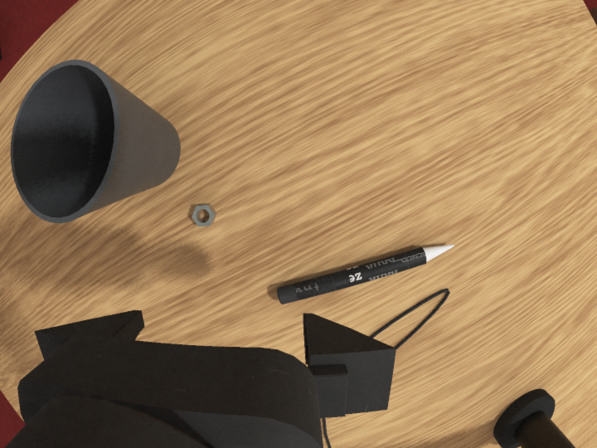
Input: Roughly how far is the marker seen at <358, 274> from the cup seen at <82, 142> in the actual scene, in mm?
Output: ~229 mm.
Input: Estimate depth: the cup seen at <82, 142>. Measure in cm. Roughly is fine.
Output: ~18 cm.
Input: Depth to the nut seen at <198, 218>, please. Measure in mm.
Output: ~232 mm.
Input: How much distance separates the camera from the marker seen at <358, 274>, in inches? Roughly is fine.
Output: ~9 in.
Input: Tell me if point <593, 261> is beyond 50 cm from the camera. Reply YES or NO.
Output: NO.
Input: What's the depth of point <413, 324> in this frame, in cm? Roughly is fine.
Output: ~25 cm.
